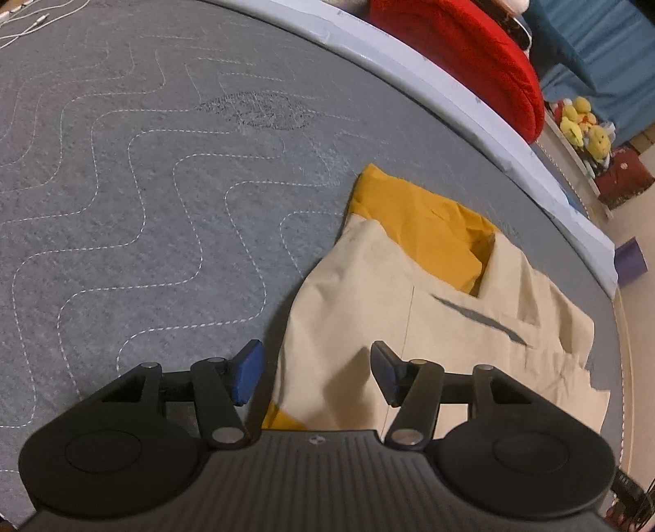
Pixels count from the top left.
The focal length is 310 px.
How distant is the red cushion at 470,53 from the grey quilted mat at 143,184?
~76.7 cm
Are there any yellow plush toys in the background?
Yes, near the top right.
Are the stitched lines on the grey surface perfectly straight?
No, the stitched lines are wavy.
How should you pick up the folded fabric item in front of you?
Pinch a fold of the fabric and lift gently.
